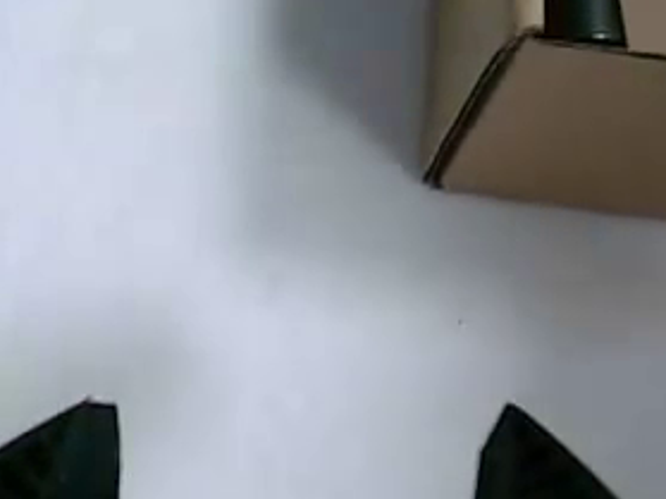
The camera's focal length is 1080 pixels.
What's the distance to the point at (433, 29) from the camera position in m? Tell me briefly.
Somewhere near 0.21 metres.
Any idea how far the point at (633, 304) is from the point at (433, 29) in m? Tell me briefly.
Approximately 0.06 metres.
Say how far the point at (247, 433) is from the point at (89, 39). Use m. Tell me briefly.
Estimated: 0.08 metres.
what depth is the point at (619, 249) at
Use m. Tell me briefly.
Estimated at 0.20 metres.
Q: distance between the point at (313, 347) and the point at (619, 249) in m? Tell me briefly.
Just about 0.06 metres.
does the point at (313, 96) sit closer to the lens than the point at (247, 433) does
Yes or no?
no
Less than 0.3 metres between the lens and the point at (313, 347)? Yes or no?
yes
the depth at the point at (89, 39) in m? Answer in a sentence.
It's about 0.20 metres away.
